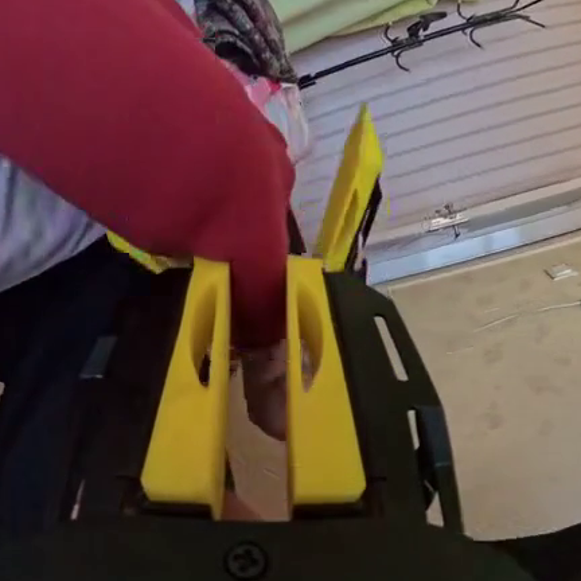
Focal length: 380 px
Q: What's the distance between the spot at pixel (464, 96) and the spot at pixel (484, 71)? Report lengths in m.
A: about 0.23 m
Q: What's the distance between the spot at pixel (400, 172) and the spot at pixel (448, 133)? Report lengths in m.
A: about 0.44 m
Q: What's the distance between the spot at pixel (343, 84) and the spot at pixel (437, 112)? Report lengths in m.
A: about 0.68 m
